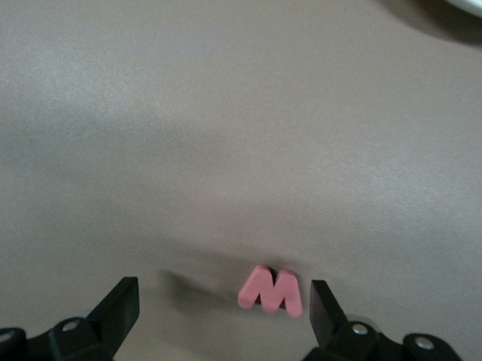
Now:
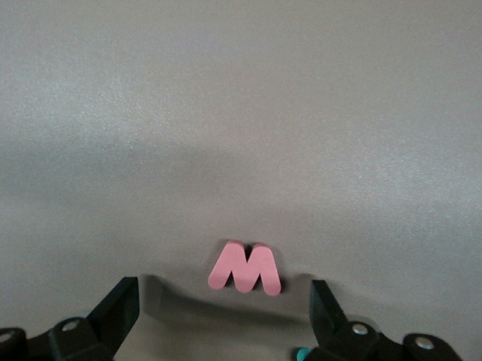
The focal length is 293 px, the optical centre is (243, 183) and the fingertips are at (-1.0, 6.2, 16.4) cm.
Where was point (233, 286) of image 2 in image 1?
[259, 305]
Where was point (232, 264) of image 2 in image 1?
[260, 287]
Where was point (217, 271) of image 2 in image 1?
[246, 293]
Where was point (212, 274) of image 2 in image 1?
[241, 294]
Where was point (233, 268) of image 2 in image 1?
[261, 290]
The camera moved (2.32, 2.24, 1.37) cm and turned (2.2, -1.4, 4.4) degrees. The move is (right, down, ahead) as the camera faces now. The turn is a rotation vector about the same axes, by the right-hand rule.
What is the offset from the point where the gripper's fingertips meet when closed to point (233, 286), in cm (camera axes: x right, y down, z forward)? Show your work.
Match in image 1: (259, 305)
Lens distortion: small
Corrected for the turn = (259, 305) rotated by (-2.2, 1.4, -4.4) degrees = (276, 317)
Disparity in x = 276 - 233 = 43 px
Pixels from centre = 276 - 243 = 33 px
Depth = (focal length · move right - pixels from centre · move ahead) / disparity = (293 · 2.32 - 33 · 1.37) / 43 = (679.76 - 45.21) / 43 = 634.55 / 43 = 14.8 cm
Right of the camera = (x - centre x) · depth / focal length = (233 - 243) · 14.8 / 293 = -0.5 cm
Down from the camera = (y - centre y) · depth / focal length = (286 - 183) · 14.8 / 293 = 5.2 cm
Offset = (right, down, depth) - fingertips = (-0.5, 5.2, 14.8) - (-1.0, 6.2, 16.4) = (0.5, -1.0, -1.6) cm
Would the fingertips close on that exact spot? maybe
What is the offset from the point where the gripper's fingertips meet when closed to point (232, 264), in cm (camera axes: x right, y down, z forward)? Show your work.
Match in image 1: (260, 287)
Lens distortion: small
Corrected for the turn = (260, 287) rotated by (-2.2, 1.4, -4.4) degrees = (276, 298)
Disparity in x = 276 - 232 = 44 px
Pixels from centre = 276 - 243 = 33 px
Depth = (focal length · move right - pixels from centre · move ahead) / disparity = (293 · 2.32 - 33 · 1.37) / 44 = (679.76 - 45.21) / 44 = 634.55 / 44 = 14.4 cm
Right of the camera = (x - centre x) · depth / focal length = (232 - 243) · 14.4 / 293 = -0.5 cm
Down from the camera = (y - centre y) · depth / focal length = (264 - 183) · 14.4 / 293 = 4.0 cm
Offset = (right, down, depth) - fingertips = (-0.5, 4.0, 14.4) - (-1.0, 6.2, 16.4) = (0.5, -2.2, -2.0) cm
Would the fingertips close on that exact spot? no
